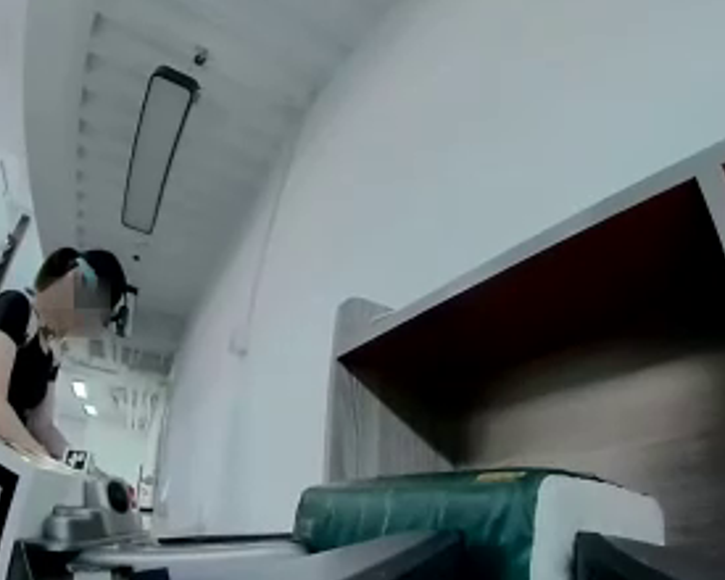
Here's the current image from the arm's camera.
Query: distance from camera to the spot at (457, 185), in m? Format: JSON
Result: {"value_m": 0.542}
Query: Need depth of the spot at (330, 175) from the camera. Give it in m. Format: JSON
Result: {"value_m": 1.122}
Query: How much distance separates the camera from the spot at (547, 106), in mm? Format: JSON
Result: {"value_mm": 433}
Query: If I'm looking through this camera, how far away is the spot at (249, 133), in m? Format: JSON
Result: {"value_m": 2.287}
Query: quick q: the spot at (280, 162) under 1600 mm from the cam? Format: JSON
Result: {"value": false}
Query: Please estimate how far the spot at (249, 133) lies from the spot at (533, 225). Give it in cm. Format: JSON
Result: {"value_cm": 221.4}
